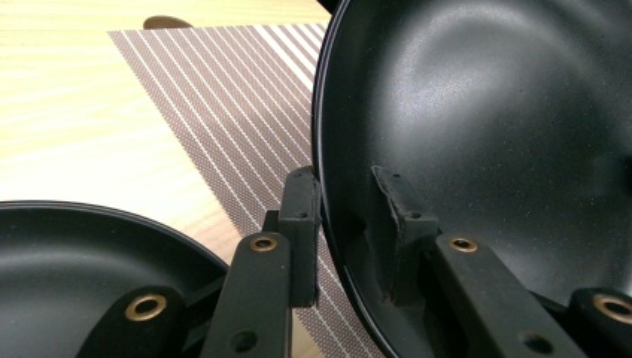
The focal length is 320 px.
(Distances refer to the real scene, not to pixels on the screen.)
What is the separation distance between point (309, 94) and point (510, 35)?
0.196m

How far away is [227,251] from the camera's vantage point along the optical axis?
20.3 cm

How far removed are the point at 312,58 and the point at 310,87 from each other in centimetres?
5.4

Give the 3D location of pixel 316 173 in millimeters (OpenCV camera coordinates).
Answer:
(0, -2, 105)

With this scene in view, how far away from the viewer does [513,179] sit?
0.532 feet

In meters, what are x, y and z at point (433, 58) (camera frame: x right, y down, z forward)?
(0.057, -0.059, 0.158)

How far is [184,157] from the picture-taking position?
22.9 centimetres

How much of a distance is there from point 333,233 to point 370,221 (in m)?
0.017

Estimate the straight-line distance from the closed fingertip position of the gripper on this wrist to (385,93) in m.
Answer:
0.060

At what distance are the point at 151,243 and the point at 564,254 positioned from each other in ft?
0.657

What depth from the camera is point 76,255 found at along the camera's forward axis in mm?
147

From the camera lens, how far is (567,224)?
0.162 meters

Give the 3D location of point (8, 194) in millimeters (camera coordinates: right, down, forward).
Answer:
(-165, 8, 172)

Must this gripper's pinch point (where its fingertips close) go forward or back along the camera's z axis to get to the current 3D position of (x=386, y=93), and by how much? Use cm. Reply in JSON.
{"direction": "forward", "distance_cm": 3.3}

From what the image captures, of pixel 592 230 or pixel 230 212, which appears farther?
pixel 230 212

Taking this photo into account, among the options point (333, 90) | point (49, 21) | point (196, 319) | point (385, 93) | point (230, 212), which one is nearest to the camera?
point (196, 319)

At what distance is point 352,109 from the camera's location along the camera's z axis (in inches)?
5.13

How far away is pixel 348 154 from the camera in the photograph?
0.408 ft

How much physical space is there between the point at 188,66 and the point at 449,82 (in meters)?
0.222

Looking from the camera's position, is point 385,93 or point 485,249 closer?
point 485,249

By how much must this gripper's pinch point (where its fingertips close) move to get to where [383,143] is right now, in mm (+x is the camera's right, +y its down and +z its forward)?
(20, -23, 28)

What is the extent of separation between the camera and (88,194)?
0.188 meters

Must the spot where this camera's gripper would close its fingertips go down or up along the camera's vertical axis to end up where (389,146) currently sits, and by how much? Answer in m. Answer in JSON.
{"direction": "up", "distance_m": 0.022}

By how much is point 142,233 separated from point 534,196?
19.4cm

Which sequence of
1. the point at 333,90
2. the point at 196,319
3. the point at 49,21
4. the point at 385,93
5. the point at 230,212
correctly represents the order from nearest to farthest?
the point at 196,319, the point at 333,90, the point at 385,93, the point at 230,212, the point at 49,21

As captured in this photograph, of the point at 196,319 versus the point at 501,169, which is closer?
the point at 196,319

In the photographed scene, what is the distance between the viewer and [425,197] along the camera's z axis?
146 millimetres
